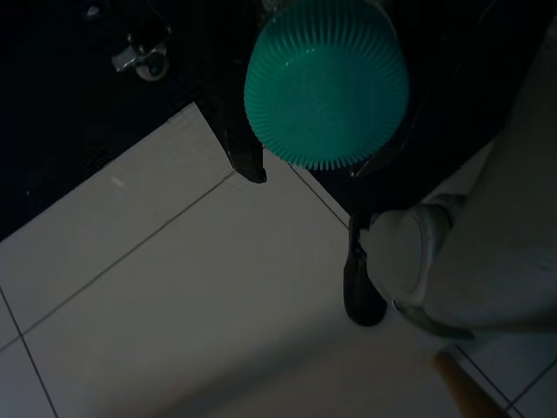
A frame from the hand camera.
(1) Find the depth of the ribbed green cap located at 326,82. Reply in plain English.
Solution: The ribbed green cap located at 326,82 has a depth from the camera of 6.2 cm.
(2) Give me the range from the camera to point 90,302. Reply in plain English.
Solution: The depth of point 90,302 is 66.1 cm.
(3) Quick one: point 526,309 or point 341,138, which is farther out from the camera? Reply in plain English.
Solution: Measured from the camera, the farther of point 341,138 and point 526,309 is point 526,309.
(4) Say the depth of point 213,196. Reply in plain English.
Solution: The estimated depth of point 213,196 from the camera is 68.7 cm.
